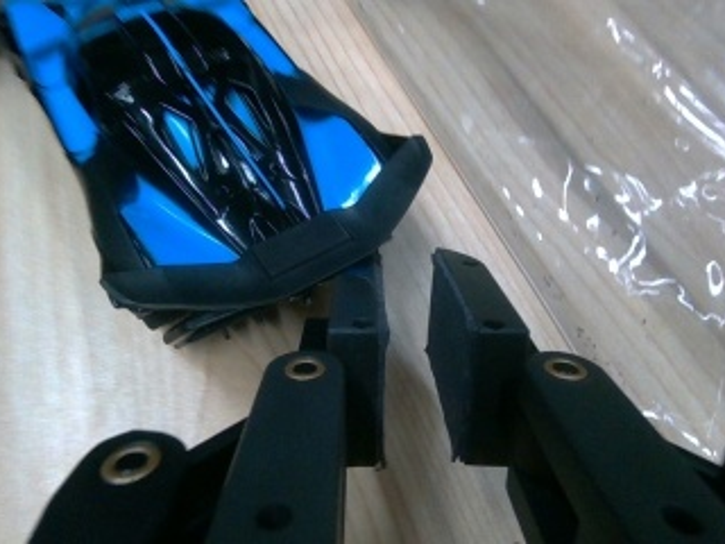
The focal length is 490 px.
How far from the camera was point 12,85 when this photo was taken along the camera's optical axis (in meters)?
0.158

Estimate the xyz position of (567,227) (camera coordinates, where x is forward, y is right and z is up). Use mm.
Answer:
(142, 59, 13)

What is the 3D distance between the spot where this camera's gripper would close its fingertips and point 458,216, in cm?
4.2

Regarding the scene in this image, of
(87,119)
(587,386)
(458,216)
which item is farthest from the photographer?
(458,216)

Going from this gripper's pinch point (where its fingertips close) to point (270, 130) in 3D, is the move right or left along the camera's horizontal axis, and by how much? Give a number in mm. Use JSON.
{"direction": "left", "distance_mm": 25}

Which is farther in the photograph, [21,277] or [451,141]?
[451,141]

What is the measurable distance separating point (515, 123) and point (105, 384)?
14.2cm

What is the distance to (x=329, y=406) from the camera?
6.1cm

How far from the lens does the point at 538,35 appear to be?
0.188 m

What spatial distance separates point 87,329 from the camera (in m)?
0.118

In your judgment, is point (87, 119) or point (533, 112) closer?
point (87, 119)

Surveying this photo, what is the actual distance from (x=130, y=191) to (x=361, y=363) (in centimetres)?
5.2

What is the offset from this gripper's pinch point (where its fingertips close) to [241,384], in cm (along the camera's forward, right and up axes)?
(0.1, -3.6, -2.0)

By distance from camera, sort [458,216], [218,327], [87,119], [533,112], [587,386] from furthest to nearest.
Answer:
[533,112], [458,216], [218,327], [87,119], [587,386]

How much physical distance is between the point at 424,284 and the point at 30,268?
10.2cm

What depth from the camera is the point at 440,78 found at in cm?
17.2

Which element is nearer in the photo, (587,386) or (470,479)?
(587,386)

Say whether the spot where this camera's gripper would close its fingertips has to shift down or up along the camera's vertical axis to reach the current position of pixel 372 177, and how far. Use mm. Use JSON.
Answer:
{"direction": "up", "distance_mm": 24}

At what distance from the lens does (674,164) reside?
15.8 centimetres

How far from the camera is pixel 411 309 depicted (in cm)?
12.6

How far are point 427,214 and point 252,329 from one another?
59 mm

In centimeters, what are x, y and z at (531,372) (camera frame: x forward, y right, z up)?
(7.0, 2.4, -1.4)

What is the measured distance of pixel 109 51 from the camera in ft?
0.331

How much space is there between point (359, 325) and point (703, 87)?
0.180 metres

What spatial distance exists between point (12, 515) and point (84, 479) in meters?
0.067

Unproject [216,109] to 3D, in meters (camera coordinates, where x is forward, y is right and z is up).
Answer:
(0.096, -0.029, 0.032)

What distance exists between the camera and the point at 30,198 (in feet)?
0.445
